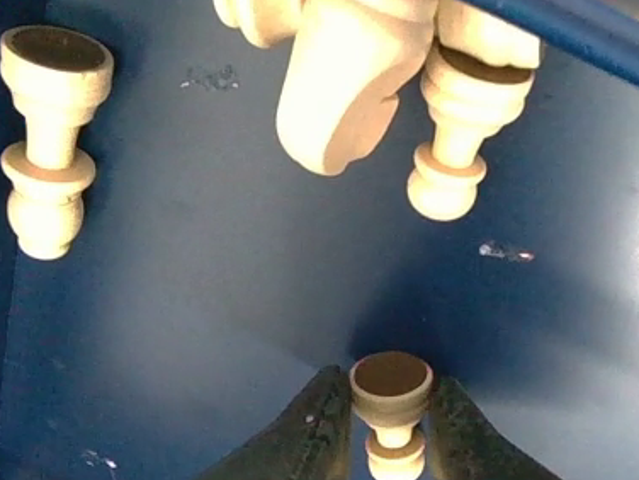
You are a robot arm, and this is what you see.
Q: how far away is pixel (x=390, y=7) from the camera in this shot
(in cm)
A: 8.9 cm.
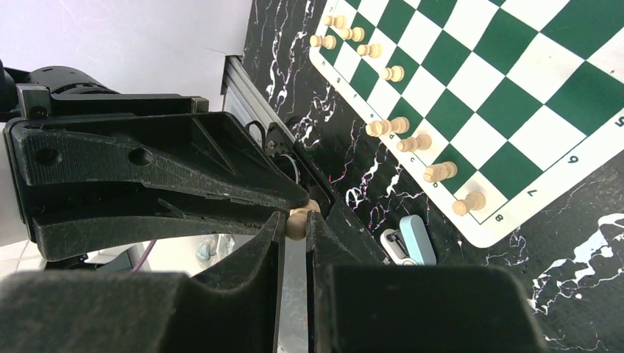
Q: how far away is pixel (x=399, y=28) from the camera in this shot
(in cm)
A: 32.5 cm.
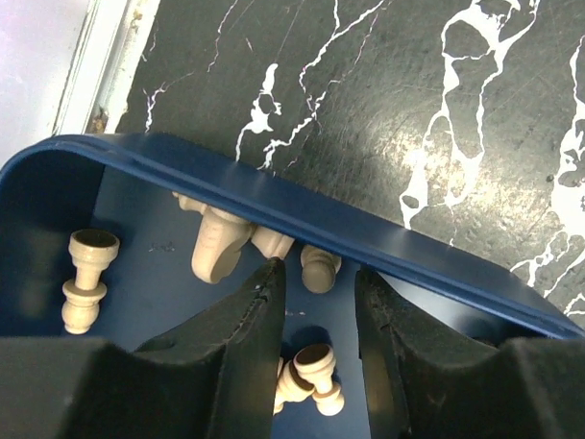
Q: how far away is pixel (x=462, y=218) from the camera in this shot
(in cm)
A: 15.8 cm.
